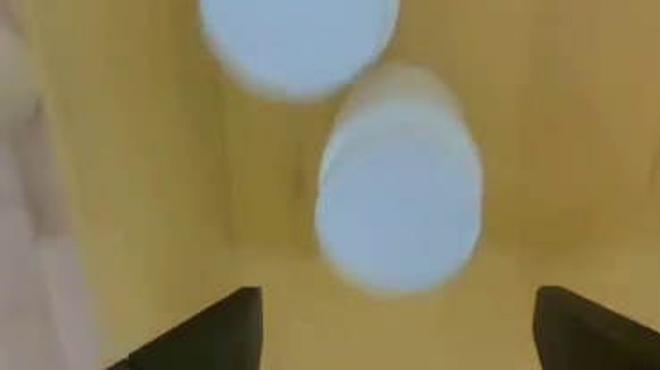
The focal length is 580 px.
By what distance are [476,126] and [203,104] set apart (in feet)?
0.29

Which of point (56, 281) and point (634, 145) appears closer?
point (634, 145)

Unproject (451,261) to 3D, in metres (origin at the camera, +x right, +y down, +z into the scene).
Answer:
(0.027, 0.017, 0.126)

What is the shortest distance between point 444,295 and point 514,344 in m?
0.03

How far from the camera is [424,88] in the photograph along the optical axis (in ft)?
0.55

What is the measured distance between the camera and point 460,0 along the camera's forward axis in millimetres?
175

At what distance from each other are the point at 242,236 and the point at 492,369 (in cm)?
11.0

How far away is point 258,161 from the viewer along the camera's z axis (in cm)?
20.0

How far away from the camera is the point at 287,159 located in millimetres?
199

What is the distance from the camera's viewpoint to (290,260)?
21.3 centimetres

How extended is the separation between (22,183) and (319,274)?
113 mm

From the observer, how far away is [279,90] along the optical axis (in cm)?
11.8

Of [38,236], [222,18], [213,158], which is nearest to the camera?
[222,18]

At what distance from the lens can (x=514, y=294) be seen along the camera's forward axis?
20.9 centimetres

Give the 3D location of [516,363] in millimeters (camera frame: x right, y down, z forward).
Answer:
(72, 69, 220)

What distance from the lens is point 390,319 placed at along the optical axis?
21.8cm

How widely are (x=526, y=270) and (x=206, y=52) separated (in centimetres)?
13.3

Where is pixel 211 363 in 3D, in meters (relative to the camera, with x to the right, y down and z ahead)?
(-0.016, 0.024, 0.076)

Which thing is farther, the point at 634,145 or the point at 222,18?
the point at 634,145

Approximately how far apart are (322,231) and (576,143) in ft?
0.34

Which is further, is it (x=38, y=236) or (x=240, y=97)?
(x=38, y=236)

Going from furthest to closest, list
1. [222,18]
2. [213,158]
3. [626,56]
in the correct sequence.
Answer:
1. [213,158]
2. [626,56]
3. [222,18]

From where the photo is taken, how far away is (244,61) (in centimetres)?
11.6
